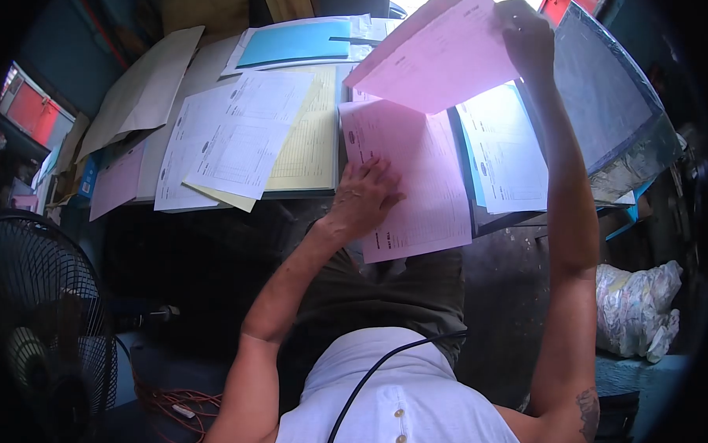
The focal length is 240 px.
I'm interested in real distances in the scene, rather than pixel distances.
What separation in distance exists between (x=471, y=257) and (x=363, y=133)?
0.95m

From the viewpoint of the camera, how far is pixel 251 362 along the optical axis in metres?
0.27

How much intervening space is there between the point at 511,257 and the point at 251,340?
1306mm

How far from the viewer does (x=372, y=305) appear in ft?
1.72

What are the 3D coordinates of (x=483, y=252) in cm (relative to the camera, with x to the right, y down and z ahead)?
(68.3, 16.5, 112.6)

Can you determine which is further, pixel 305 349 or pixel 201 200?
pixel 305 349

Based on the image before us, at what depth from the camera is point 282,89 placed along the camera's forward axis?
0.51 meters

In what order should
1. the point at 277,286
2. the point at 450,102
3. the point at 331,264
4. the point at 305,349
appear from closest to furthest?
the point at 277,286 < the point at 450,102 < the point at 305,349 < the point at 331,264

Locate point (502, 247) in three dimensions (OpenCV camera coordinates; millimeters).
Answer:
(815, 141, 1123)

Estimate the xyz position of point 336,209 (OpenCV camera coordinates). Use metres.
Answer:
(-0.029, -0.020, 0.383)

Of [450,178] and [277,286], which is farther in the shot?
[450,178]

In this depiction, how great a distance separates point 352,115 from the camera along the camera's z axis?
48.2 centimetres

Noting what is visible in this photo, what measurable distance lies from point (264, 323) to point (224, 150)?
37.7cm

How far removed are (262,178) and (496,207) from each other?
0.47m

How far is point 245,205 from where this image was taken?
0.43m

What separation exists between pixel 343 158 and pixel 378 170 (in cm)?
10.2

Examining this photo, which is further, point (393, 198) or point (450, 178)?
point (450, 178)

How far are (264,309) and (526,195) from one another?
0.56 m

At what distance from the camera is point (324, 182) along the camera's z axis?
43.8 centimetres

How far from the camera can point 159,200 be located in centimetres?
43.9

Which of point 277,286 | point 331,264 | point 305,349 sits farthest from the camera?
point 331,264

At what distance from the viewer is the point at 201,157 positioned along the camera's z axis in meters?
0.46

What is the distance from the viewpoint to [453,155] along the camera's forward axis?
0.45 meters
